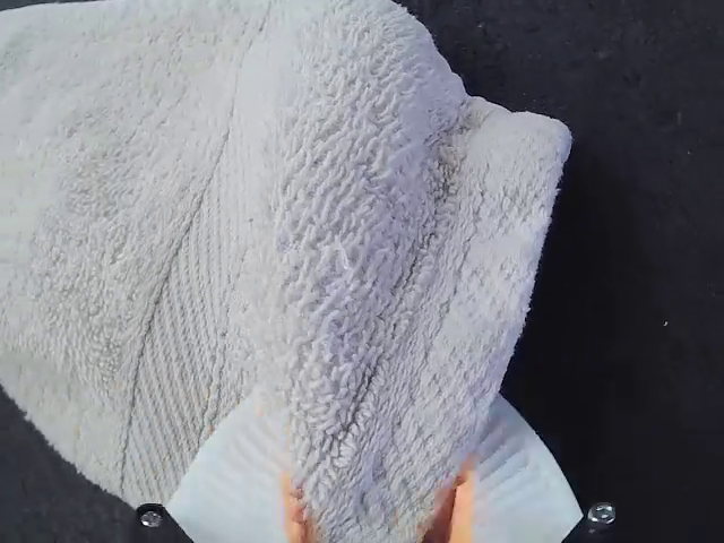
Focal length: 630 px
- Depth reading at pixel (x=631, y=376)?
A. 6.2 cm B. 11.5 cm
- B.
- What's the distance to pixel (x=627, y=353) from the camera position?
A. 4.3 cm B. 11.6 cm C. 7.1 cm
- B.
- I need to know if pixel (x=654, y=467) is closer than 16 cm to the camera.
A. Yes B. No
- A.
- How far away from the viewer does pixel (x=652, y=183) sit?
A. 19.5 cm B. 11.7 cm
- B.
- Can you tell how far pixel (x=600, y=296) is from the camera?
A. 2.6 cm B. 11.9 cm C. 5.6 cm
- B.
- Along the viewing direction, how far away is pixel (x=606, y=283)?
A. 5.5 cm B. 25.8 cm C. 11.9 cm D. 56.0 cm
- C.
